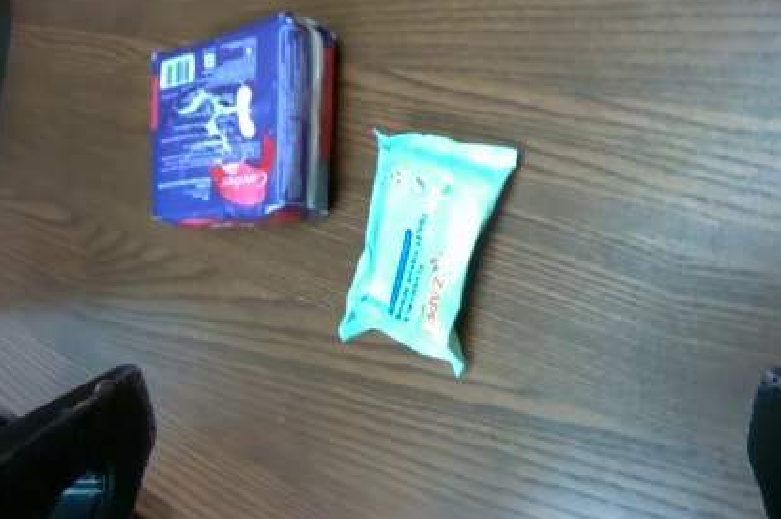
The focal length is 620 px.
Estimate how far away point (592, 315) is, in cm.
32.6
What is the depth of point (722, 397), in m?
0.294
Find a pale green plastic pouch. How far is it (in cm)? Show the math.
Pixel: (442, 176)
Edges: (408, 345), (448, 139)
Size in the image = √((448 - 408)² + (345 - 139)²) = 210 px
True size ≈ 12.0 cm
Depth = focal length × true size / size in the image = 620 × 12.0 / 210 = 35.4 cm
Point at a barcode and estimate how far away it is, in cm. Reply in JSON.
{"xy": [178, 65], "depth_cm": 40.9}
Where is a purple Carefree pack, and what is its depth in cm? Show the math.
Pixel: (243, 84)
Edges: (243, 29), (243, 226)
Size in the image = 226 - 29 = 197 px
True size ≈ 12.2 cm
Depth = focal length × true size / size in the image = 620 × 12.2 / 197 = 38.4 cm
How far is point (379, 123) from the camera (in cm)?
39.8
